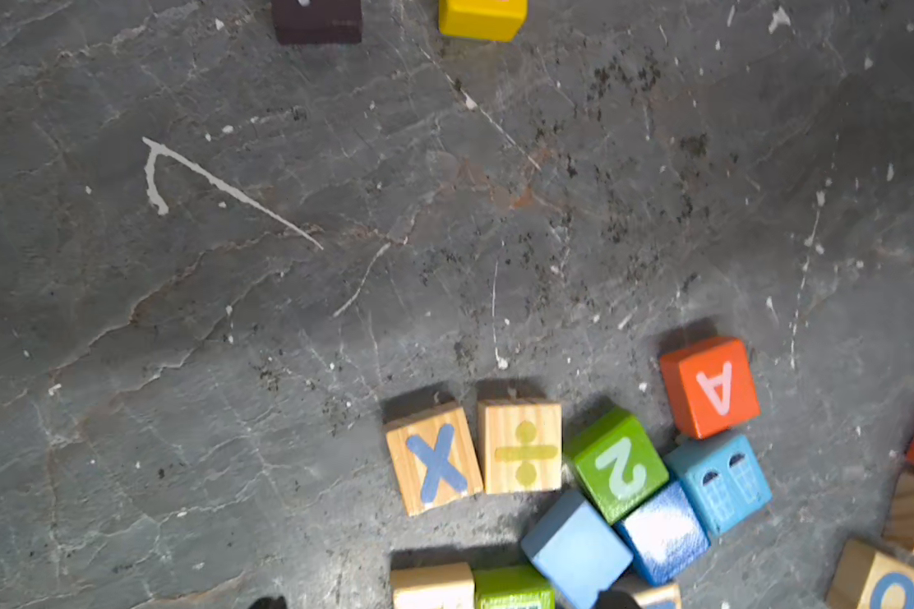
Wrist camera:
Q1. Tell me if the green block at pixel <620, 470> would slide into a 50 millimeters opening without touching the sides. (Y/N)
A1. Y.

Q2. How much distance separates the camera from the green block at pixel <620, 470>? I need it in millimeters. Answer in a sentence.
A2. Relative to the camera, the green block at pixel <620, 470> sits at a depth of 208 millimeters.

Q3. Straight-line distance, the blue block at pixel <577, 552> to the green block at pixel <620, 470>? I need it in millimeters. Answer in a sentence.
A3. distance from the blue block at pixel <577, 552> to the green block at pixel <620, 470> is roughly 33 millimeters

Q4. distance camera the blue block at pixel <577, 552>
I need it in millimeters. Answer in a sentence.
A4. The blue block at pixel <577, 552> appears at a camera distance of 207 millimeters.

